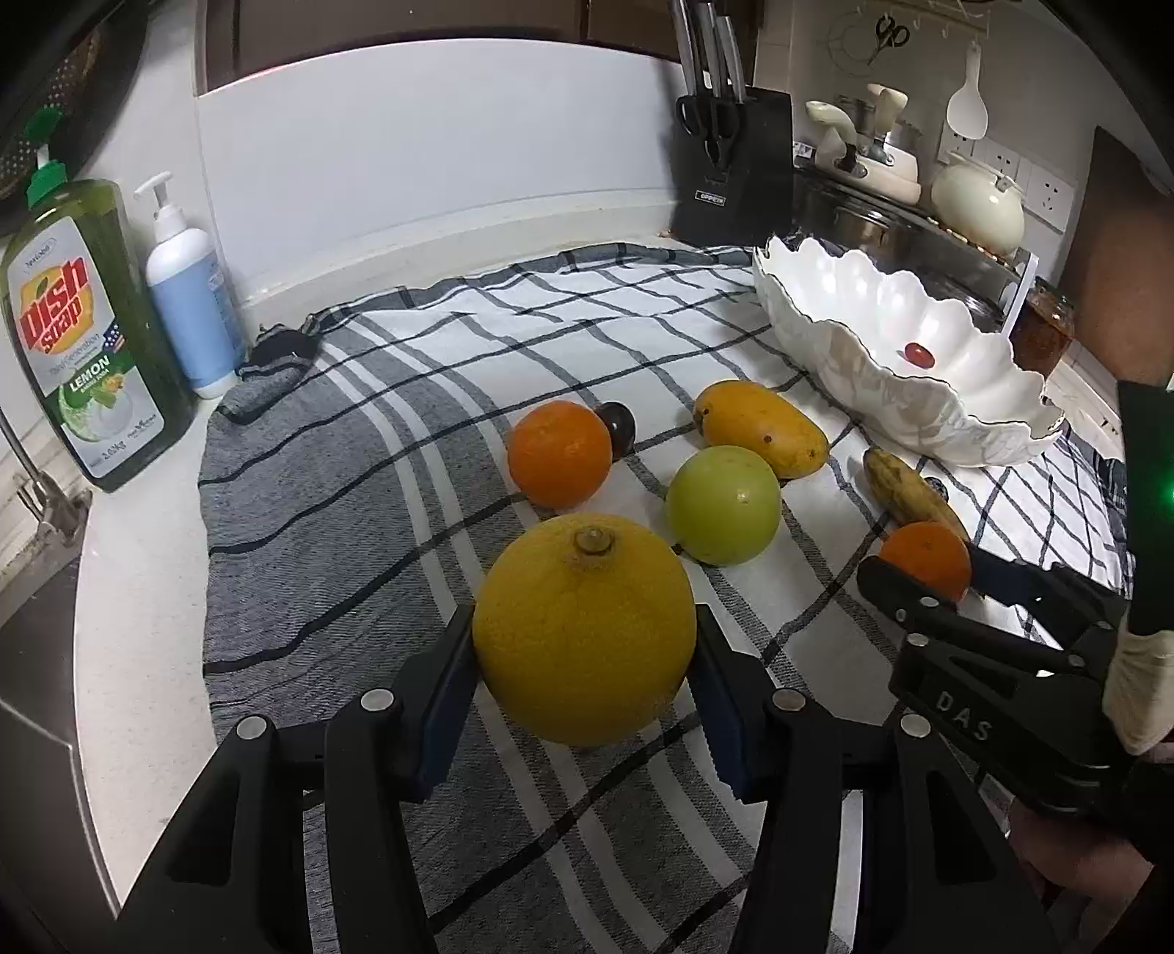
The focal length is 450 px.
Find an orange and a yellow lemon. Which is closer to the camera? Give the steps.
Orange: pixel (560, 448), depth ≈ 18.3 cm
Yellow lemon: pixel (585, 621), depth ≈ 8.3 cm
Comparison: 8.3 < 18.3
Answer: yellow lemon
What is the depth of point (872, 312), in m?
0.353
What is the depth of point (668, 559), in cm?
9.6
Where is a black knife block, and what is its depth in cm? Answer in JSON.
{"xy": [743, 203], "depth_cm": 41.9}
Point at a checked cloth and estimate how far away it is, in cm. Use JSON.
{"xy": [360, 501], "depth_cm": 20.2}
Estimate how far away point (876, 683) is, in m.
0.148
